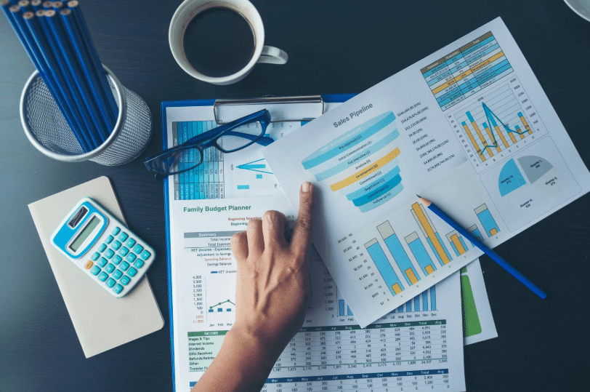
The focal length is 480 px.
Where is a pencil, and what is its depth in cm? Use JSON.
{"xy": [72, 75], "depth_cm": 39.3}
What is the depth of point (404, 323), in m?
0.53
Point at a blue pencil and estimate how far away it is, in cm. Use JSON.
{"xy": [56, 78], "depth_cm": 39.0}
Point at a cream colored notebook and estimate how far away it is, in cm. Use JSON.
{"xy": [83, 292], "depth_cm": 51.7}
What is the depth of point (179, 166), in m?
0.52
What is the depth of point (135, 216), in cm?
52.3
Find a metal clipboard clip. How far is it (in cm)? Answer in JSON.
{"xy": [272, 107], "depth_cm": 51.9}
